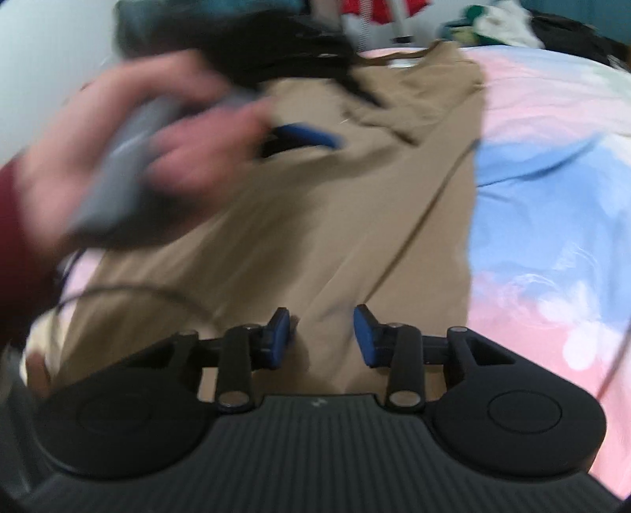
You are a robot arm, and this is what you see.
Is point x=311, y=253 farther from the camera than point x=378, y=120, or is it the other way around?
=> point x=378, y=120
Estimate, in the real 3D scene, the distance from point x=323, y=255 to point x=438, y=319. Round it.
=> 0.09 m
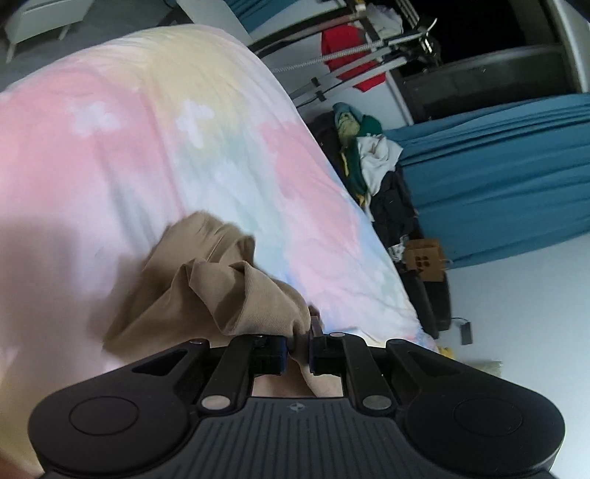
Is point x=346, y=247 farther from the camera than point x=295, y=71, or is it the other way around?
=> point x=295, y=71
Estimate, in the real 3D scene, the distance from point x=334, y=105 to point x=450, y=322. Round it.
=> 1.75 m
